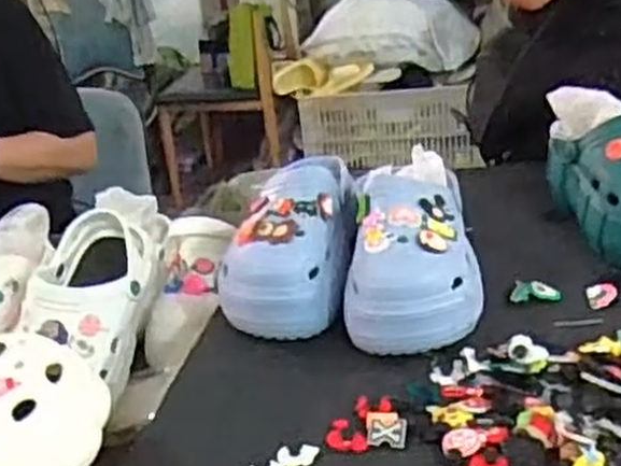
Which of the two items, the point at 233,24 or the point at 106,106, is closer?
the point at 106,106

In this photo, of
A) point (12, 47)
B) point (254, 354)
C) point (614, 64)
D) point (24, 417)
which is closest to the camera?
point (24, 417)

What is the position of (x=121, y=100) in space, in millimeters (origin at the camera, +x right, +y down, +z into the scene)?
(-376, -263, 1703)

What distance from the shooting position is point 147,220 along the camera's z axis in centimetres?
100.7

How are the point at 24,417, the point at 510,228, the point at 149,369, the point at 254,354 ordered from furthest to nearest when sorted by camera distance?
the point at 510,228 → the point at 149,369 → the point at 254,354 → the point at 24,417

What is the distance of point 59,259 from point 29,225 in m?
0.14

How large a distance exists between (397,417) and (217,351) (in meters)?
0.19

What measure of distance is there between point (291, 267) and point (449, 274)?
131 millimetres

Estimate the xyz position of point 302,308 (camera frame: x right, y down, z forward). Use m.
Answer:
(-0.006, 0.064, 0.731)

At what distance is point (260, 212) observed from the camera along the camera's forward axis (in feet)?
2.56

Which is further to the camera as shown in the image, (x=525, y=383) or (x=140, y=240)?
(x=140, y=240)

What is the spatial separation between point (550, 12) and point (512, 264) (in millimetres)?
325

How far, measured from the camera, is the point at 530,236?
1101 mm

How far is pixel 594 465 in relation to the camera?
55.9 centimetres

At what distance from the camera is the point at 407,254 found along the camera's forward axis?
2.307 ft

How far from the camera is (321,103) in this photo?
283.1cm

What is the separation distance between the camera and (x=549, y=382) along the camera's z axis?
642 mm

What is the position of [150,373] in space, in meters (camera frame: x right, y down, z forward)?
(-0.164, 0.144, 0.875)

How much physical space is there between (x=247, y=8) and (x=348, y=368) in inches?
81.92

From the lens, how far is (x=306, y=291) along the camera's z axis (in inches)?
28.78

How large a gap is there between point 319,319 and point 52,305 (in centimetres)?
25.7

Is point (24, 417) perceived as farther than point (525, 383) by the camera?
No

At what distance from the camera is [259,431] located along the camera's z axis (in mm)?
635
